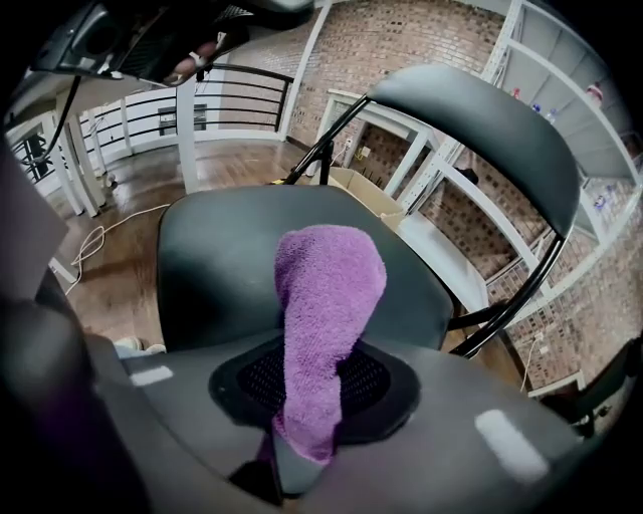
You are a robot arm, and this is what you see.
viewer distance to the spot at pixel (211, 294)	114 millimetres.
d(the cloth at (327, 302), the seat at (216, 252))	134 millimetres.
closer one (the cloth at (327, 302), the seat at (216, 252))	The cloth.
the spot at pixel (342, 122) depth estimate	255 millimetres.
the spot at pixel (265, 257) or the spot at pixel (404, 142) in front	The spot at pixel (265, 257).
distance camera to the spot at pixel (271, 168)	1242 millimetres.
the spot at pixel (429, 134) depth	572 millimetres.
